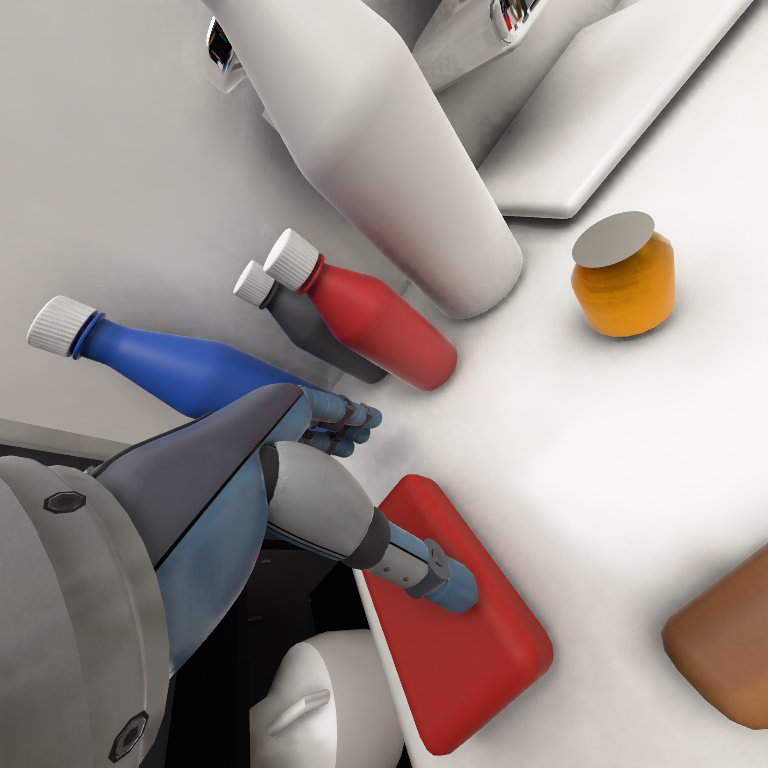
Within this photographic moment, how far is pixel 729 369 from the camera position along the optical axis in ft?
0.339

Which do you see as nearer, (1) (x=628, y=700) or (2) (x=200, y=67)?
(1) (x=628, y=700)

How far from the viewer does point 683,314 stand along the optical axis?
119 millimetres

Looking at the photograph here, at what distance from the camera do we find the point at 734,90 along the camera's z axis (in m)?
0.140

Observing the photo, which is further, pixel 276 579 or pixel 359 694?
pixel 276 579

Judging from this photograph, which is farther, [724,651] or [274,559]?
[274,559]

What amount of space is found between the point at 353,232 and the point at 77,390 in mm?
248

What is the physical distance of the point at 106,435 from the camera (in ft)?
0.773

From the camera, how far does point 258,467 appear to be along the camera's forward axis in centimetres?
6.9

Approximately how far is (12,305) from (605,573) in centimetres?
34.9

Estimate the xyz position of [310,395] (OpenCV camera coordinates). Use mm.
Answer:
(-33, 5, 126)

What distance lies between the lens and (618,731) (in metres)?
0.089

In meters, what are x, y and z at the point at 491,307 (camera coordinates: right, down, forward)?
(0.074, -0.053, 0.190)

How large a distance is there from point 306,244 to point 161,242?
13.2 centimetres

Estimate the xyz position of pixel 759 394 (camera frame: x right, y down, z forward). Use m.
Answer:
(0.131, 0.004, 0.096)

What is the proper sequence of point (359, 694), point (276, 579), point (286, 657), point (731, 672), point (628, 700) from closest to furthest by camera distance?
point (731, 672) → point (628, 700) → point (359, 694) → point (286, 657) → point (276, 579)

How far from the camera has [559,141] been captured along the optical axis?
18.7 centimetres

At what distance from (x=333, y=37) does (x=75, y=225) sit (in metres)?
0.186

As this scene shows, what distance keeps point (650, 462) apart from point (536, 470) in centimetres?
4.2

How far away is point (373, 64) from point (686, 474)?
0.624 feet

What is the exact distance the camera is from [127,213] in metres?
0.174

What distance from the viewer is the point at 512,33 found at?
0.137m

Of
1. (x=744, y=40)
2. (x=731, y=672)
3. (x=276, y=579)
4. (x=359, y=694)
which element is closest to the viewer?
(x=731, y=672)
